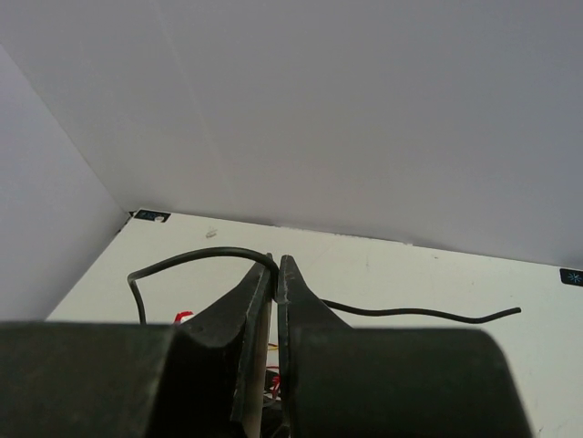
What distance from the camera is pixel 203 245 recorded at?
844 mm

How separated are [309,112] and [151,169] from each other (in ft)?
1.468

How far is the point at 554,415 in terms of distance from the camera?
0.484 m

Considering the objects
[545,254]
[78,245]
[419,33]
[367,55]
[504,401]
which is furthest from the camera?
[78,245]

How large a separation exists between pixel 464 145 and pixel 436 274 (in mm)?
249

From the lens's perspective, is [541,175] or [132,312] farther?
[132,312]

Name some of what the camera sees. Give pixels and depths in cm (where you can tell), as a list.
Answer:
- counter (383, 265): 71.0 cm
- pale wall (319, 109): 58.9 cm
- black cable (196, 256)

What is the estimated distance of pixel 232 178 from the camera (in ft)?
2.580

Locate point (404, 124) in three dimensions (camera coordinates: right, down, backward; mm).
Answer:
(176, -156, -557)

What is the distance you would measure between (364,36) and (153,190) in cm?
64.9

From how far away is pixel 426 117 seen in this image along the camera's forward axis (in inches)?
21.04

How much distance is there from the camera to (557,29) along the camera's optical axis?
16.00 inches

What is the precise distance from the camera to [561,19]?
39.9cm

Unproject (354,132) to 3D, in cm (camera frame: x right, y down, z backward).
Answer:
(10.6, -15.3, -59.8)

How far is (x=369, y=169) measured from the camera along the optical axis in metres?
0.641

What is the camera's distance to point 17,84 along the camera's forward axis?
0.726 metres

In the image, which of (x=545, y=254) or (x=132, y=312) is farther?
(x=132, y=312)

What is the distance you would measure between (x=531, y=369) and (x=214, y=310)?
614 mm
